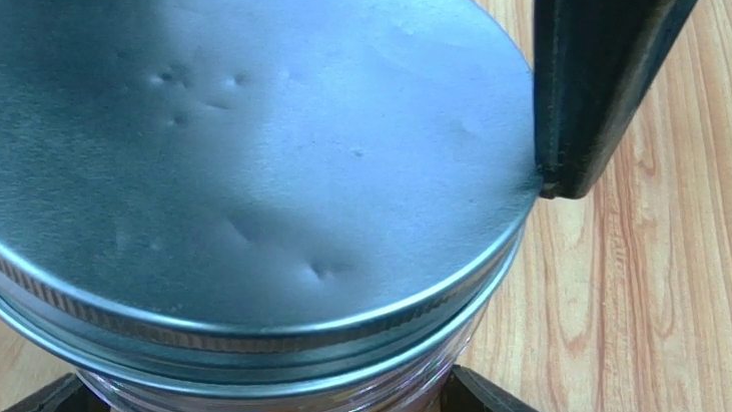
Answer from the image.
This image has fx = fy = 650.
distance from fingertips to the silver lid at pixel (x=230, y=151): 8 cm
